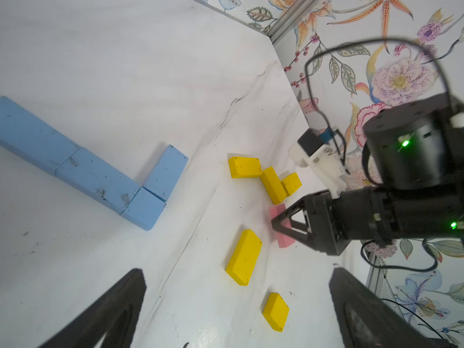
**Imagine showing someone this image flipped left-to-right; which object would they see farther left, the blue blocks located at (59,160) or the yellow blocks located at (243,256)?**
the yellow blocks

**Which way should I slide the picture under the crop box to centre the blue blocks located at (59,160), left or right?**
right

